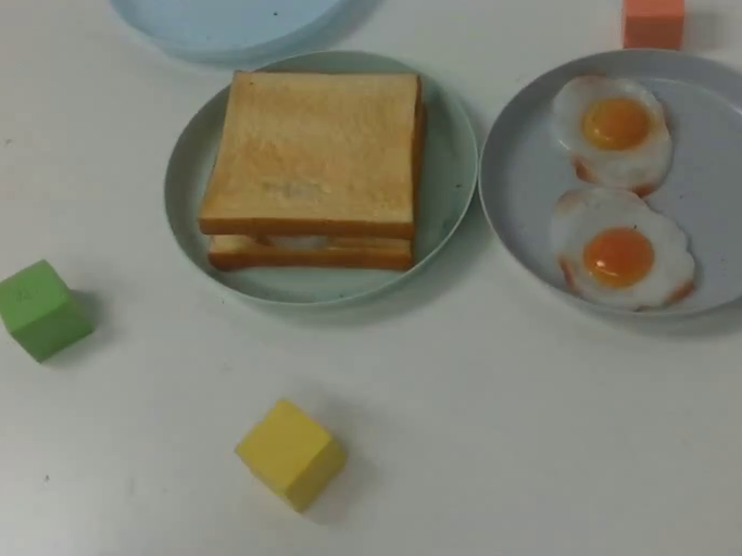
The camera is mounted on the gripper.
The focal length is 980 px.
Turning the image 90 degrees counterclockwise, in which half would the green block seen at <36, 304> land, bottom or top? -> bottom
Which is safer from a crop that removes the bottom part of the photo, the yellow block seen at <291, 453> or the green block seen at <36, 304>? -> the green block
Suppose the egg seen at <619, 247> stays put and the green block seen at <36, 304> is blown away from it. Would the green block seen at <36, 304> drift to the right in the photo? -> no
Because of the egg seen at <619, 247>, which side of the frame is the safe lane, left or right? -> left
